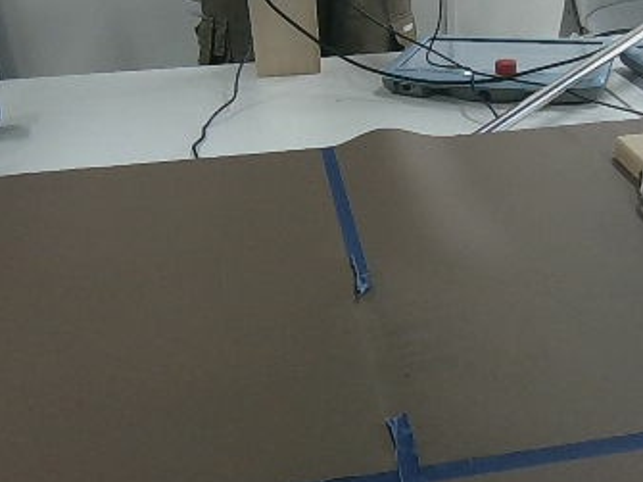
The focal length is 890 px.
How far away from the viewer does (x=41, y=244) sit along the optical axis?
60.2 centimetres

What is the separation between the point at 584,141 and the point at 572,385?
33.7 cm

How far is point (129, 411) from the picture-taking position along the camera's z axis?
428 millimetres

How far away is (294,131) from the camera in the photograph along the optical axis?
108.4 centimetres

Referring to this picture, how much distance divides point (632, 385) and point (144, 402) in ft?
0.75

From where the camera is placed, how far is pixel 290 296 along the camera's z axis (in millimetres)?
511

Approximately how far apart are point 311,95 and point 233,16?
47.8cm

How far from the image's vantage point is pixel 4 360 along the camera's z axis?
47.8 cm

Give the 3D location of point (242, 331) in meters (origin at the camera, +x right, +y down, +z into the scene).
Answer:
(-0.041, 0.048, 0.482)

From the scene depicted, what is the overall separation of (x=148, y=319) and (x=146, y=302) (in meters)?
0.02

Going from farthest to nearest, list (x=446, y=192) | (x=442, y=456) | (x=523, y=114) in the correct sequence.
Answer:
(x=523, y=114)
(x=446, y=192)
(x=442, y=456)

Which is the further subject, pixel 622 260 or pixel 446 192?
pixel 446 192

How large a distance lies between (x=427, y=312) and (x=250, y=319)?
0.10 meters

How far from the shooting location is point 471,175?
651mm

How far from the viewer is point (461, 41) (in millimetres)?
1306

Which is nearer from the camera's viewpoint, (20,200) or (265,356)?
(265,356)

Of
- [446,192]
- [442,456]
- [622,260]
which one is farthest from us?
[446,192]

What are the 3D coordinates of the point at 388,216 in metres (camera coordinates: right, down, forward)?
(0.045, -0.017, 0.599)

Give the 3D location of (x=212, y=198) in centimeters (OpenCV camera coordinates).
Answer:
(-7.7, -3.0, 65.0)

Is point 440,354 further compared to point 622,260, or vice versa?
point 622,260

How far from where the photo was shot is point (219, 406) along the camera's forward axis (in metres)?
0.42

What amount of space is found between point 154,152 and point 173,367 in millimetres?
624

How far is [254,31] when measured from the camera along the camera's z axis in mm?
1269
